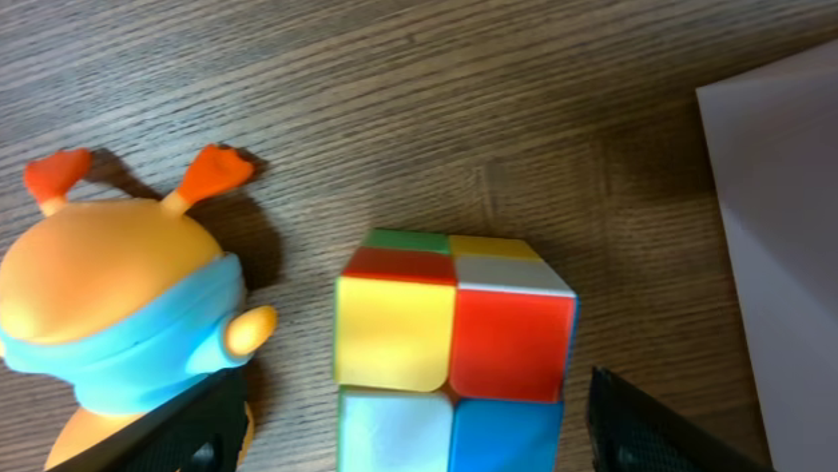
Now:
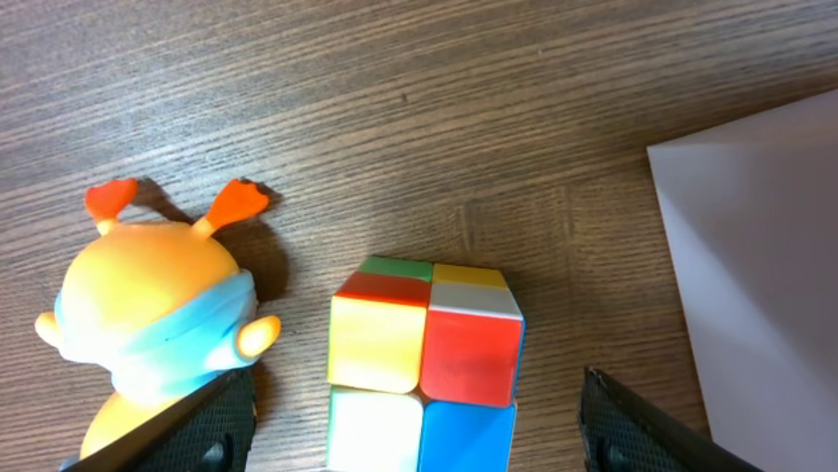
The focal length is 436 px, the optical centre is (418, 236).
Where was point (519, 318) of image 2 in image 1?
[569, 295]
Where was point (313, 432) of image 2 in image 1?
[319, 433]
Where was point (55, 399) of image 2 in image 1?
[15, 412]
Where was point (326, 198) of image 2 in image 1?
[322, 163]
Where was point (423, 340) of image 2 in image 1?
[451, 325]
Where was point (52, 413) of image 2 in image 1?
[13, 429]
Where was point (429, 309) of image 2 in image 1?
[459, 288]
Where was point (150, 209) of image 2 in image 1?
[109, 185]
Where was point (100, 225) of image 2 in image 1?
[45, 207]
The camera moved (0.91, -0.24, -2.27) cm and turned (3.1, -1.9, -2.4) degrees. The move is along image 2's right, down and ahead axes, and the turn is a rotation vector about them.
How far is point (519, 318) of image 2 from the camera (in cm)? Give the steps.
Same point in image 1: (569, 295)
Lens distortion: small
Without the rotation = (569, 295) rotated by (-3.1, 1.9, 2.4) degrees = (584, 327)
Shift in x = 584 − 519 = 65 px
Pixels from centre = 584 − 418 = 166 px
Depth = (focal length × move right − pixels from centre × move ahead) ÷ shift = (436 × 0.91 − 166 × (-2.27)) ÷ 65 = (396.76 − (-376.82)) ÷ 65 = 773.58 ÷ 65 = 11.9 cm
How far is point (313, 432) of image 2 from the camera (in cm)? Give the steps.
Same point in image 1: (319, 433)
Lens distortion: small
Without the rotation = (319, 433) rotated by (-3.1, 1.9, 2.4) degrees = (323, 456)
Shift in y = 456 − 432 = 24 px
Pixels from centre = 456 − 236 = 220 px
Depth = (focal length × move down − pixels from centre × move ahead) ÷ shift = (436 × (-0.24) − 220 × (-2.27)) ÷ 24 = (-104.64 − (-499.4)) ÷ 24 = 394.76 ÷ 24 = 16.4 cm
